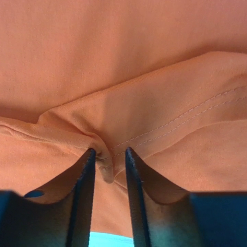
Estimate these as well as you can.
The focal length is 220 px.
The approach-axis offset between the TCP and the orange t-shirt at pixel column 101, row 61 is 3.1 centimeters.
